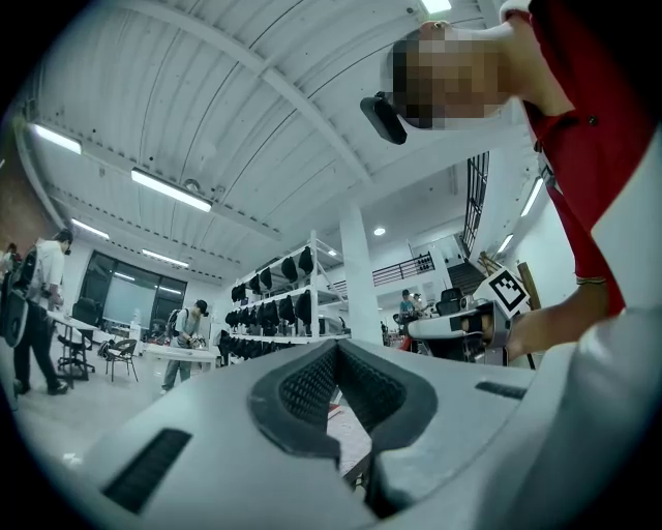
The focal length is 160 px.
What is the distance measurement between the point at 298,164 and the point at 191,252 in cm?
349.5

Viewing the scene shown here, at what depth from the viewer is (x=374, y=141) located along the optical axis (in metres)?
1.55

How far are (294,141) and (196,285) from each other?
16.979 feet

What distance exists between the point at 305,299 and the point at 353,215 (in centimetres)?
131.4

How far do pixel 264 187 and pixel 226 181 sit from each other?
22.30 inches

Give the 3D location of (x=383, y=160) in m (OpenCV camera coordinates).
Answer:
(0.676, -1.374, 1.804)

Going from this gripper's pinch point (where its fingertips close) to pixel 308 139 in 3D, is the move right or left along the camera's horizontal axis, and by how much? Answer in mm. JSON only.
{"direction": "left", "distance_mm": 275}

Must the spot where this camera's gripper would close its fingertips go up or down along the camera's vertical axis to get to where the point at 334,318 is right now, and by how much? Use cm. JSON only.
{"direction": "down", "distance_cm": 47.6}

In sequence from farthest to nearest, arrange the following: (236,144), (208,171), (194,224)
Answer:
1. (194,224)
2. (208,171)
3. (236,144)

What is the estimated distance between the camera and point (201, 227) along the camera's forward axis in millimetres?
2569

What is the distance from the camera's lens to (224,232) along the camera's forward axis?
9.299 feet

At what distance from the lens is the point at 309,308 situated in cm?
123.3

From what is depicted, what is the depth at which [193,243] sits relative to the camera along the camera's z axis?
301.4cm

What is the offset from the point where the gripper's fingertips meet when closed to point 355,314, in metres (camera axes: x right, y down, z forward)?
(0.222, 0.450, 1.408)

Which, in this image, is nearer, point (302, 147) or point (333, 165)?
point (302, 147)

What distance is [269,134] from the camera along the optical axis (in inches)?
53.60

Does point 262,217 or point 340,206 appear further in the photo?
point 262,217

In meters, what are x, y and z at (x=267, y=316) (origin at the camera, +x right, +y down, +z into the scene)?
(-0.656, 0.528, 1.470)

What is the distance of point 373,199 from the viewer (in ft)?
6.63

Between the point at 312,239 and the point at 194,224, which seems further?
the point at 194,224

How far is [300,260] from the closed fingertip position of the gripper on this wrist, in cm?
134.0

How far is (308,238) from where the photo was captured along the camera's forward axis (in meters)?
3.06

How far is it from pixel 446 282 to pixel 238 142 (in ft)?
13.36

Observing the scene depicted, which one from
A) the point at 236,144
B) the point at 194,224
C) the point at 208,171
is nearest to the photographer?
the point at 236,144

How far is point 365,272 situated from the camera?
167.8 cm

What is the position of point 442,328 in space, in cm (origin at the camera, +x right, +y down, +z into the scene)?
(15.7, 9.2, 18.7)

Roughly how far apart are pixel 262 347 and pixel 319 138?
2392 mm
